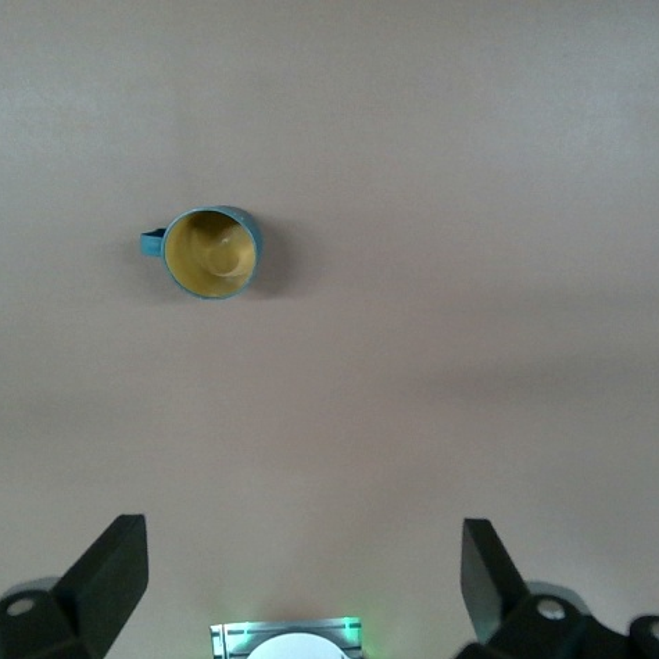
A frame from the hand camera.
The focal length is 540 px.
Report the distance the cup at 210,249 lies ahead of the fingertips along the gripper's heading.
Ignoring sideways offset, the cup at 210,249 is ahead of the fingertips along the gripper's pointing direction by 414 millimetres.

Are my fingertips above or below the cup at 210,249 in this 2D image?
In the 2D image, the fingertips are below the cup at 210,249.

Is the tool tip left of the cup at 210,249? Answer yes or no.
No.

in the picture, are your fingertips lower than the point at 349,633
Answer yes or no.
No.

